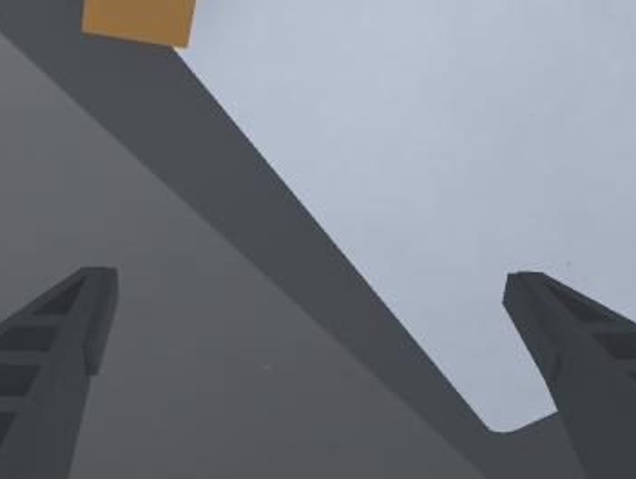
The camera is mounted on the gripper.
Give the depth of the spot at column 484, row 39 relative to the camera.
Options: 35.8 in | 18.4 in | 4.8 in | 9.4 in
9.4 in
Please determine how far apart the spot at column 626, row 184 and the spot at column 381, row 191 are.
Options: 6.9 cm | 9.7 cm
9.7 cm
